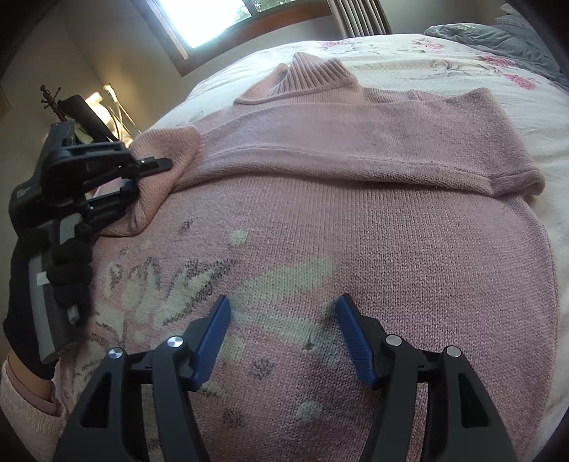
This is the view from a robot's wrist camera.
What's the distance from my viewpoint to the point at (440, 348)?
7.8 centimeters
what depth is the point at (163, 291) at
13.3 centimeters
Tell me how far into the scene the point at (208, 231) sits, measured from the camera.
15.1 centimeters
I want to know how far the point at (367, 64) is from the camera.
27.6 centimeters
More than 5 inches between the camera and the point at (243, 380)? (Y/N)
N
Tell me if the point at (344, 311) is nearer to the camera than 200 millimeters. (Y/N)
Y
